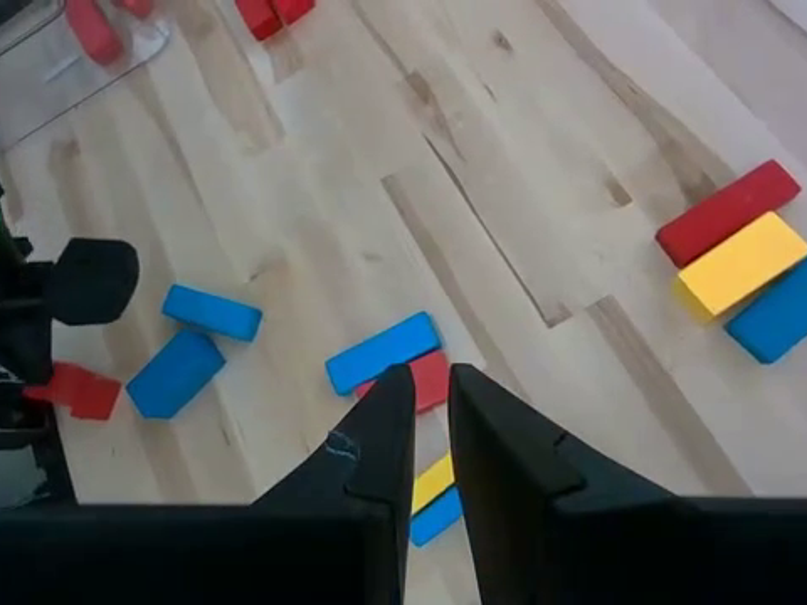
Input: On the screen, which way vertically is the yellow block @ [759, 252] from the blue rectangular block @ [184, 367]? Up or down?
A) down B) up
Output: B) up
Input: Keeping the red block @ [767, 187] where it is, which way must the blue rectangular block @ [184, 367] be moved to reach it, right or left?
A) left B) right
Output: B) right
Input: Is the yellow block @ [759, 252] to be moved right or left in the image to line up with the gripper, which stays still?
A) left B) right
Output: A) left
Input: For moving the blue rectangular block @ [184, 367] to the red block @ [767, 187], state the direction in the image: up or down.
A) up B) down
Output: A) up
